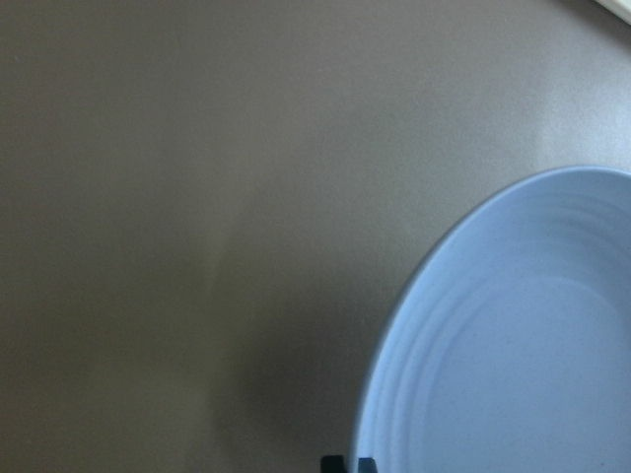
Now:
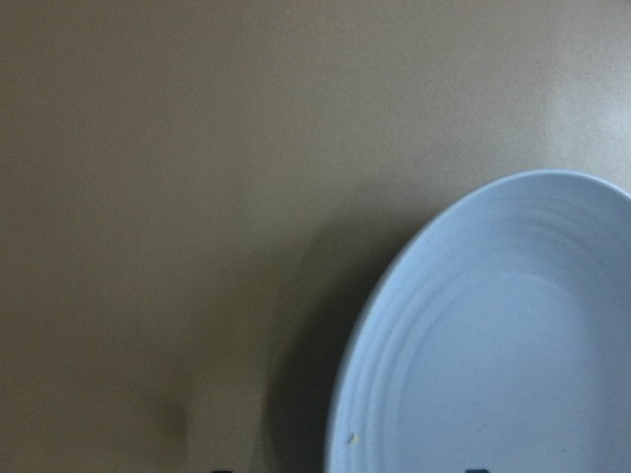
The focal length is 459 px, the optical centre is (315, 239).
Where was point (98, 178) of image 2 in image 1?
[164, 217]
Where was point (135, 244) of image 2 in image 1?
[194, 272]
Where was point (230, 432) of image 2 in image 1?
[268, 428]
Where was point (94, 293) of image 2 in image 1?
[160, 313]
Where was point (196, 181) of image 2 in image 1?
[243, 217]
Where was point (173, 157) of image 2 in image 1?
[224, 197]
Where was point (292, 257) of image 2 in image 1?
[320, 280]
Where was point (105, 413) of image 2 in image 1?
[170, 413]
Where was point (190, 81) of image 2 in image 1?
[239, 131]
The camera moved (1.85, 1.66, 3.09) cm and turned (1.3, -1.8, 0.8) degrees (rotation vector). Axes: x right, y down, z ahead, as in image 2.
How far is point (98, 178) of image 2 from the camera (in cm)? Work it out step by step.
Same point in image 1: (164, 217)
Lens distortion: small
Without the rotation = (164, 217) rotated by (-1.3, 1.8, -0.8) degrees = (180, 230)
Disparity in x = 180 - 98 = 82 px
Pixels from centre = 180 - 315 = -135 px
Depth = (focal length × move right - pixels from centre × move ahead) / disparity = (459 × 1.85 - (-135) × 3.09) / 82 = (849.15 - (-417.15)) / 82 = 1266.3 / 82 = 15.4 cm
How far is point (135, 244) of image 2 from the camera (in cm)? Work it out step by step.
Same point in image 1: (194, 272)
Lens distortion: small
Without the rotation = (194, 272) rotated by (-1.3, 1.8, -0.8) degrees = (210, 284)
Disparity in x = 210 - 135 = 75 px
Pixels from centre = 210 - 315 = -105 px
Depth = (focal length × move right - pixels from centre × move ahead) / disparity = (459 × 1.85 - (-105) × 3.09) / 75 = (849.15 - (-324.45)) / 75 = 1173.6 / 75 = 15.6 cm
